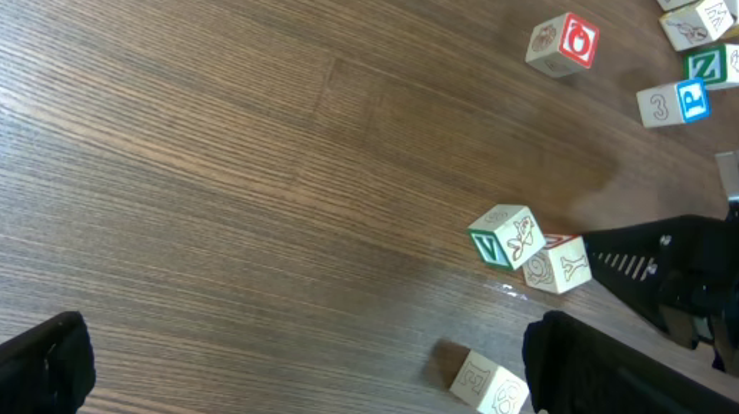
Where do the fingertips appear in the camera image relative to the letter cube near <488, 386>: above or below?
above
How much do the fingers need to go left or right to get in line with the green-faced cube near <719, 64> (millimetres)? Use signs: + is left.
-313
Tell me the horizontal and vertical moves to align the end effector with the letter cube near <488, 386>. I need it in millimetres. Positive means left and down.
(-105, 165)
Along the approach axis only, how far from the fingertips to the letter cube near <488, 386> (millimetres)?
122
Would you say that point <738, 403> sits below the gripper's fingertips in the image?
yes
